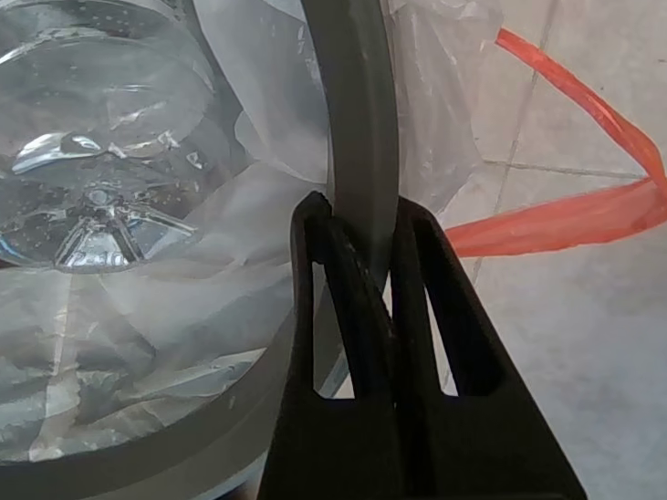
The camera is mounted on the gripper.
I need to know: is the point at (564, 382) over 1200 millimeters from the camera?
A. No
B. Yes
A. No

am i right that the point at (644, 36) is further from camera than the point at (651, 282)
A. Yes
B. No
B. No

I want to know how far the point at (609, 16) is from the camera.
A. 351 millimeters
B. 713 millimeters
A. 351 millimeters

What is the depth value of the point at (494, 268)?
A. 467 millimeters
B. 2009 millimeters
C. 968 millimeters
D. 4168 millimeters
A. 467 millimeters

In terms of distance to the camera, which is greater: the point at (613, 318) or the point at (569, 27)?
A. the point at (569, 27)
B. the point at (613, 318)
B. the point at (613, 318)

